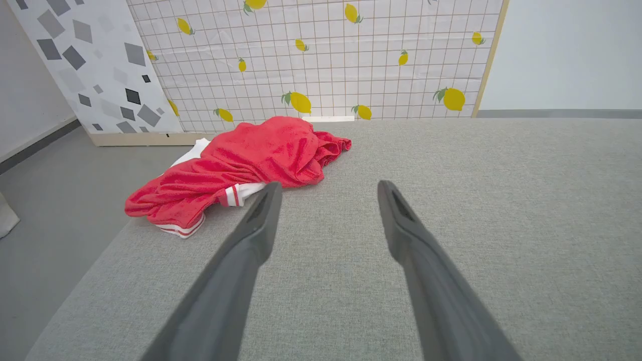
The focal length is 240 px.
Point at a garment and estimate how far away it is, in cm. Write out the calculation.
Pixel: (250, 158)
Opposite edges: (128, 215), (327, 132)
Apparent size = √((327 - 128)² + (215 - 132)²) = 216 px
Physical size ≈ 28.9 cm
Depth = focal length × physical size / apparent size = 240 × 28.9 / 216 = 32.1 cm
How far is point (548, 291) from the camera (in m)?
0.193
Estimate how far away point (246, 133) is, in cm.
34.9
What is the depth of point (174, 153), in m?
1.134
